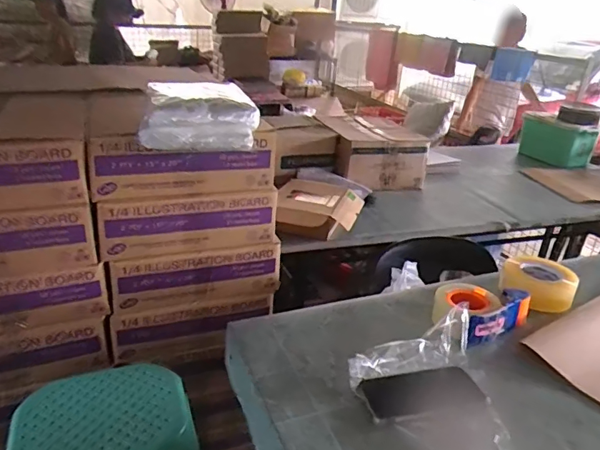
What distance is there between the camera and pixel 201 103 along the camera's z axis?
3.456 ft

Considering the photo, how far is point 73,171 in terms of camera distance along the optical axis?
3.766ft

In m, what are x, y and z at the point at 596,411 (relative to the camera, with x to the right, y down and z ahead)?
(0.421, 0.264, 0.691)

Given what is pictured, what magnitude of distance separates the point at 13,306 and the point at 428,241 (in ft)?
3.588

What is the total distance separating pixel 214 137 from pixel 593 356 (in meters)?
0.822

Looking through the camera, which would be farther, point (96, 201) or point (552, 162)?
point (552, 162)

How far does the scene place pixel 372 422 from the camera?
0.647m

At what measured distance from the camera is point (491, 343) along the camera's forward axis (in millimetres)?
806

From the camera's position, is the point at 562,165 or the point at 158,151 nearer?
the point at 158,151

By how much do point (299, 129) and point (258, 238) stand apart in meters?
1.268

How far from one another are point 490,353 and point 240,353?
1.342 feet

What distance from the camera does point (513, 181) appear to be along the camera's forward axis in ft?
7.286

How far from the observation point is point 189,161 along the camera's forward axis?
3.742ft

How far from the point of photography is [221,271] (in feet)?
4.132

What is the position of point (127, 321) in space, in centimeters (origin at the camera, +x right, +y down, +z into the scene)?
(-43.7, 24.5, 123.3)

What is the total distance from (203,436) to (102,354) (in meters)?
0.427

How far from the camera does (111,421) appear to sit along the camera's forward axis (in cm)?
100.9

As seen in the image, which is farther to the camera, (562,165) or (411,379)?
(562,165)

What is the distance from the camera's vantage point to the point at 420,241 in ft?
4.625

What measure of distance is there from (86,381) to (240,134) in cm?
65.8

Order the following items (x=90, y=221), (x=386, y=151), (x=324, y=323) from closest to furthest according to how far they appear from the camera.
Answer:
(x=324, y=323), (x=90, y=221), (x=386, y=151)

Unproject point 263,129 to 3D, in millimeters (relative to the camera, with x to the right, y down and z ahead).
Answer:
(-86, -228, 1164)

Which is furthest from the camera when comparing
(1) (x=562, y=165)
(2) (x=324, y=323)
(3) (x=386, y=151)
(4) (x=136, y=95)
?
(1) (x=562, y=165)
